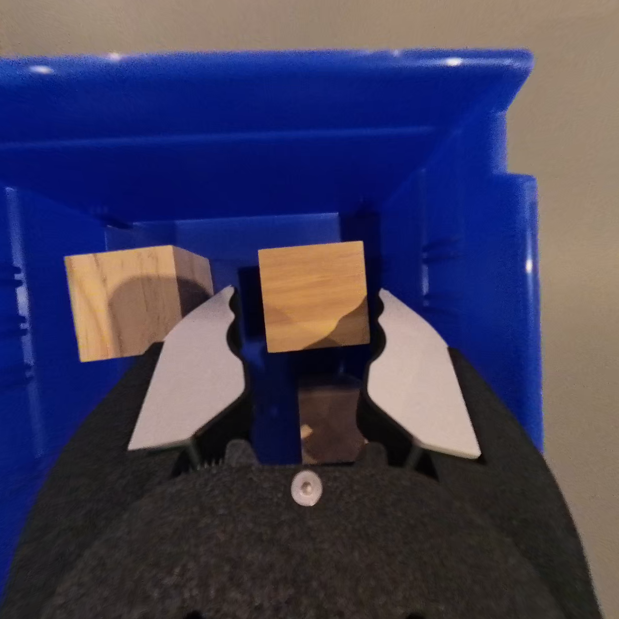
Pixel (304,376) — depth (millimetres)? 175 millimetres.
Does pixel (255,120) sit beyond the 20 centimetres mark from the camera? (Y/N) N
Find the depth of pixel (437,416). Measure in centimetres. Pixel (437,416) sits about 6.8 centimetres away.
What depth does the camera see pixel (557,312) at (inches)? The camera is 7.2 inches from pixel (557,312).
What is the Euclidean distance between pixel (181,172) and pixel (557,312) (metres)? Roughly 0.251 metres in a straight line.
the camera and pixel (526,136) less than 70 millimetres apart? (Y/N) N
